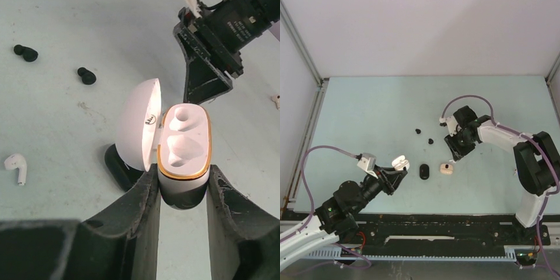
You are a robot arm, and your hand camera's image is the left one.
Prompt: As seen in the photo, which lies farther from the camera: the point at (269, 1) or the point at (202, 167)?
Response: That's the point at (269, 1).

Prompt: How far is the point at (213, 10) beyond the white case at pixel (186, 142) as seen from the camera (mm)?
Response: Close to 207 mm.

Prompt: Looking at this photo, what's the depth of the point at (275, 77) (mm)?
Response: Its depth is about 587 mm.

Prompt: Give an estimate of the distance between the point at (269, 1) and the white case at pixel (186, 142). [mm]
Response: 244 mm or so.

